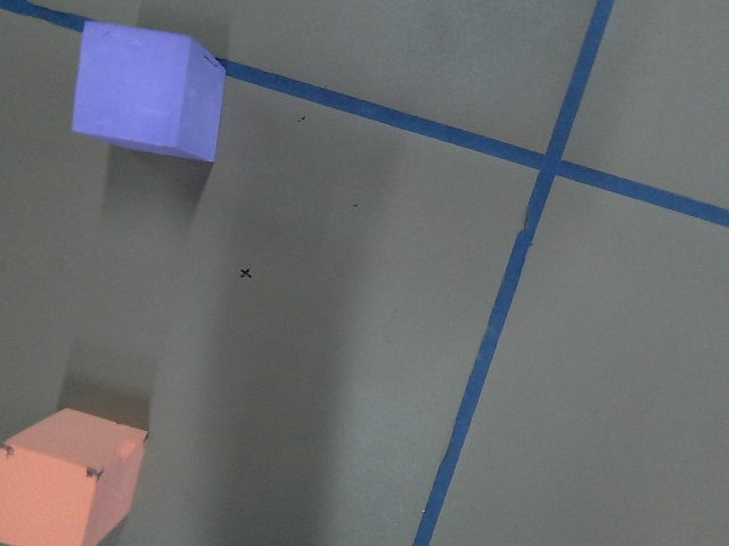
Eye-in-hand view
Prompt: How far would I have to move to get from the spot at (278, 342) to the spot at (666, 410) in a straight line? Give it in cm.
Response: 25.9

Prompt: How far would I have to move to get from the spot at (694, 289) to the spot at (222, 367) in a straight line? Give it in cm.
Response: 31.2

Prompt: How far would I have to move to get from the spot at (314, 411) to the spot at (306, 117) in a straight line? Give it in cm.
Response: 19.3

Prompt: What's the distance from my viewpoint to the spot at (278, 342)? Give it in cm.
Response: 35.0

Prompt: Estimate depth: the spot at (694, 289). Give it in cm.
Response: 33.7

Prompt: Please report the distance between the lens and the spot at (398, 329). Give it in cm.
Response: 34.7

Prompt: What's the range from the camera to the spot at (314, 411)? Give it in cm.
Response: 35.3

